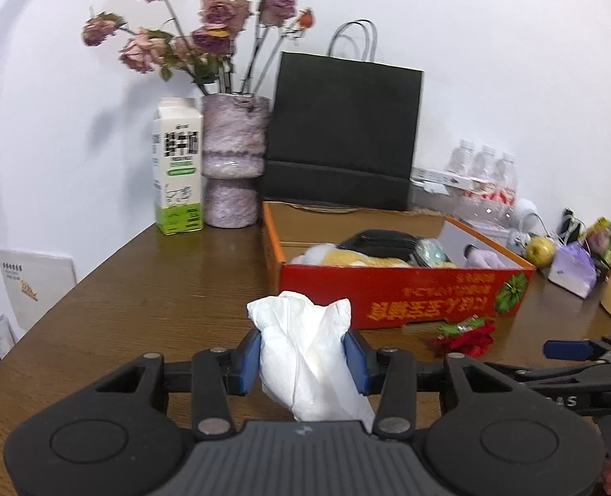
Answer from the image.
Question: Is the crumpled white paper tissue at (306, 357) in excess of 7 cm from the lens? Reply YES or NO.
Answer: YES

Question: Which lies at a shorter distance from the camera: the surface at (256, 402) or the surface at (193, 222)?
Answer: the surface at (256, 402)

Question: From the viewpoint of this shot, is the surface at (95, 127) under 30 cm away? Reply YES or NO.
Answer: NO

Question: Could you estimate how far the surface at (354, 63) is from the camera?
Answer: about 45.6 cm

Question: i need the depth for the surface at (290, 488)
Answer: about 4.0 cm

Question: Is the surface at (234, 440) less than 7 cm from the camera? Reply YES or NO.
Answer: YES

Question: What is the distance between the camera and the surface at (394, 57)?
Answer: about 53.7 cm

